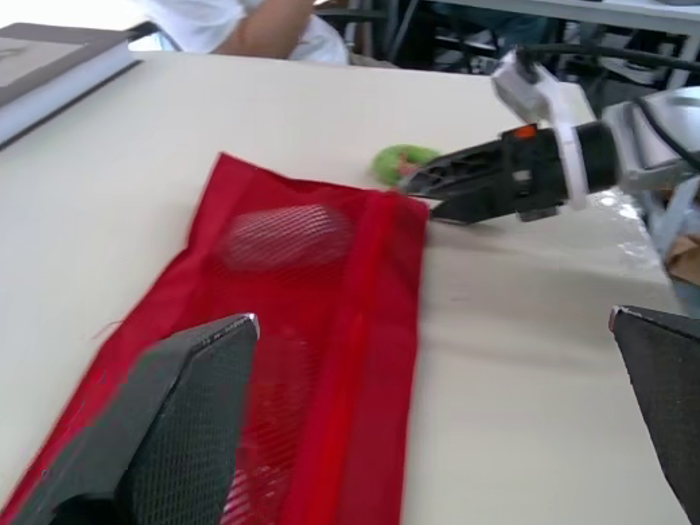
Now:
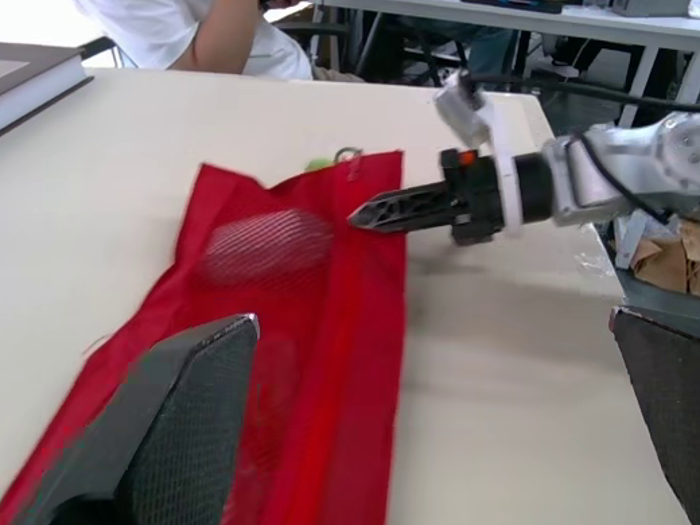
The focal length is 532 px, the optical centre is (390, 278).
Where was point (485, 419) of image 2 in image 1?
[526, 399]
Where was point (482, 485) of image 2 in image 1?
[524, 461]
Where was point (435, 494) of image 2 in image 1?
[478, 468]
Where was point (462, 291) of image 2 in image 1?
[503, 276]
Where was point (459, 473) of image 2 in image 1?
[501, 449]
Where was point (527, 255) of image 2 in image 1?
[568, 242]
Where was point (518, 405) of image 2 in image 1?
[560, 388]
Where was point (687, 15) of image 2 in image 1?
out of view
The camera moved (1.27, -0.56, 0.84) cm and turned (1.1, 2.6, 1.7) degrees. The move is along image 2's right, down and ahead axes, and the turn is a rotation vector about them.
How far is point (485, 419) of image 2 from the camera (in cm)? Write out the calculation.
Same point in image 1: (526, 399)
Lens distortion: small
With the camera's turn undone = (526, 399) rotated by (-1.1, -2.6, -1.7) degrees = (505, 405)
Disparity in x = 505 - 485 = 20 px
Pixels from centre = 505 - 390 = 115 px
Depth = (focal length × move right - pixels from centre × move ahead) / disparity = (532 × 1.27 - 115 × 0.84) / 20 = (675.64 - 96.6) / 20 = 579.04 / 20 = 29.0 cm
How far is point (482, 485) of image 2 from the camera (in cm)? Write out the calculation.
Same point in image 1: (524, 461)
Lens distortion: small
With the camera's turn undone = (524, 461) rotated by (-1.1, -2.6, -1.7) degrees = (505, 467)
Disparity in x = 505 - 482 = 23 px
Pixels from centre = 505 - 390 = 115 px
Depth = (focal length × move right - pixels from centre × move ahead) / disparity = (532 × 1.27 - 115 × 0.84) / 23 = (675.64 - 96.6) / 23 = 579.04 / 23 = 25.2 cm
